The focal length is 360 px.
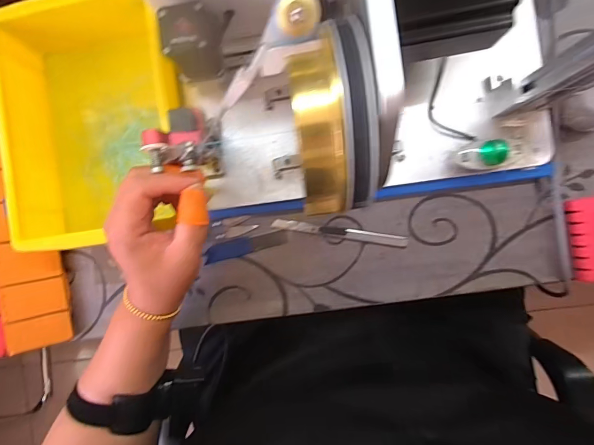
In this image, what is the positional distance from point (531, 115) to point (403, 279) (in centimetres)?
19.5

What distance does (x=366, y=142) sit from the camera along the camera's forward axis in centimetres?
19.3

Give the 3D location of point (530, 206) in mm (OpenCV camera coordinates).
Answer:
(231, -16, 389)

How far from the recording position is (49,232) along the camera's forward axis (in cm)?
36.9

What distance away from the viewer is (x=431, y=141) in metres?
0.369

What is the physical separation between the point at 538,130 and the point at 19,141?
515 mm

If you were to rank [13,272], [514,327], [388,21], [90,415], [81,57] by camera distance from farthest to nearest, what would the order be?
[514,327] → [81,57] → [13,272] → [90,415] → [388,21]

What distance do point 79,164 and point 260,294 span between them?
10.64 inches

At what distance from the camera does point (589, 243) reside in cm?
38.0

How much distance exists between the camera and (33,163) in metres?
0.354

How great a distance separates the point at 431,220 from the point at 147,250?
285mm

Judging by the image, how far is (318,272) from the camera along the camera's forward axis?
396mm

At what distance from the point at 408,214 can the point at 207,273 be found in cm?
22.7

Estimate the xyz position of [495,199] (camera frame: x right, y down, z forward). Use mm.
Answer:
(199, -23, 390)

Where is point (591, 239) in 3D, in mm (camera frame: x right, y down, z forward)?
(280, 17, 379)

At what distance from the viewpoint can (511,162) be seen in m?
0.346

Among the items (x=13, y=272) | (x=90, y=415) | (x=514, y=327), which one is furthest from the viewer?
(x=514, y=327)

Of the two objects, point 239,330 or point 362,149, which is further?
point 239,330

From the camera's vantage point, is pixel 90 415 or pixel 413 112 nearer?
pixel 90 415

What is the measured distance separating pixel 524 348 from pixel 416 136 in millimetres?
318

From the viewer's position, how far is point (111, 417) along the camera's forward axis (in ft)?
0.990

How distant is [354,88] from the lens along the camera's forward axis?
18.7cm

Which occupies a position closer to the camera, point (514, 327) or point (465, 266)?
point (465, 266)
